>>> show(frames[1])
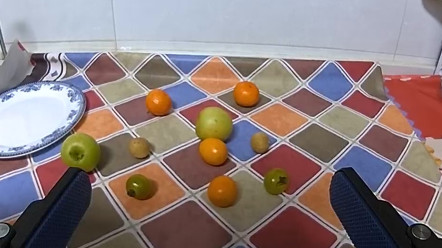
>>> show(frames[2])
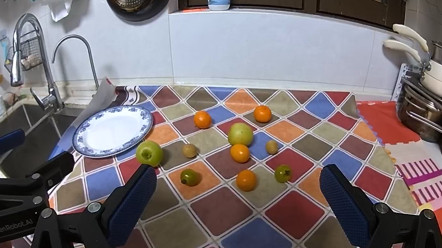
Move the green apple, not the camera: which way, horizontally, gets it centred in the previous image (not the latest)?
right

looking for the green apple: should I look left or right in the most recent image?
left

